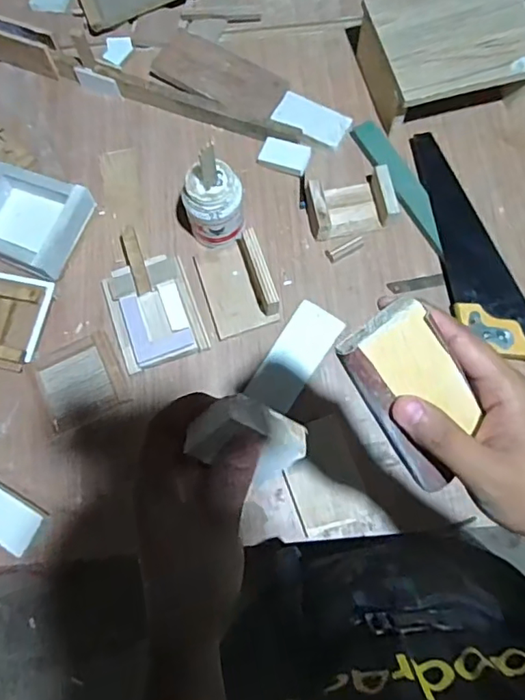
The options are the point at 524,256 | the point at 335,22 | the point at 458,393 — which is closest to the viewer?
the point at 458,393

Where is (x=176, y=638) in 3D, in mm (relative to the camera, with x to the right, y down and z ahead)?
(-52, 168, 341)

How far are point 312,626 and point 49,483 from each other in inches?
15.56

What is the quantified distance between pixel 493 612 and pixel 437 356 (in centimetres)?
26.2

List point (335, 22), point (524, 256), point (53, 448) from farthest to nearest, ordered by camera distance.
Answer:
point (335, 22) > point (524, 256) > point (53, 448)

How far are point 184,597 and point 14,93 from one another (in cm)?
83.7

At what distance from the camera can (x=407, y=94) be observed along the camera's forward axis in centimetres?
70.0

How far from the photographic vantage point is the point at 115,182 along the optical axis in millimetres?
789

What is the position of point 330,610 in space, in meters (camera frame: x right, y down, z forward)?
(0.054, 0.209, 0.474)

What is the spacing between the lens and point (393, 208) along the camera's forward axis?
0.733m

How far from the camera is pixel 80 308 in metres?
0.752

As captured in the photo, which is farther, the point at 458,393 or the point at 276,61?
the point at 276,61

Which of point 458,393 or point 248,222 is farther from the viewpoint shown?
point 248,222

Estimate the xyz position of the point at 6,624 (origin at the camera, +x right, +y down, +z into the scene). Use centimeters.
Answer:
(-59.6, 62.5, 131.0)

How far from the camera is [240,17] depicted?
0.842 meters

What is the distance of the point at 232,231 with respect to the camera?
0.742 m

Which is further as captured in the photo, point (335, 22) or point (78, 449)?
point (335, 22)

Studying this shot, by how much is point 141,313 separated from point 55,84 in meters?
0.450

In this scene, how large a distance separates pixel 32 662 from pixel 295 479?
40.18 inches

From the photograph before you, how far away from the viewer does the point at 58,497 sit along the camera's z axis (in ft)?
2.288

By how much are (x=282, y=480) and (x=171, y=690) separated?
0.363 meters

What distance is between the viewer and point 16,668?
4.275 feet

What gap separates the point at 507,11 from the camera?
73.9 cm
